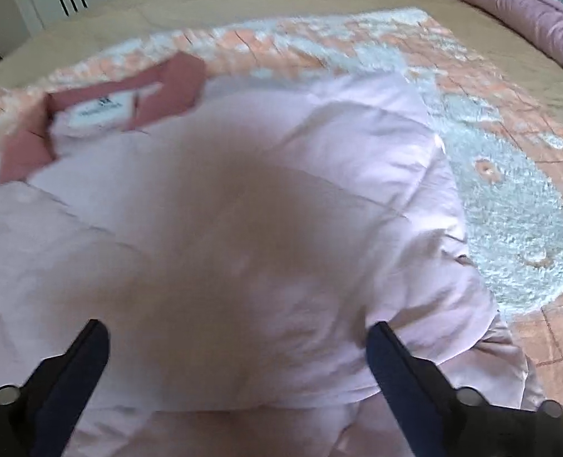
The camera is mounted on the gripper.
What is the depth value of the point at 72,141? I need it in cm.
27.6 centimetres
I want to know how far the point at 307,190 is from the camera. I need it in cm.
15.3 centimetres
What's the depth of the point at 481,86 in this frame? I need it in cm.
30.1 centimetres
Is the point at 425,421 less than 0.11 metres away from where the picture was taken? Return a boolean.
true
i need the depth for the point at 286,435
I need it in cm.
11.6 centimetres
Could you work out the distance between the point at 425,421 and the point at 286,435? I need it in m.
0.065 metres
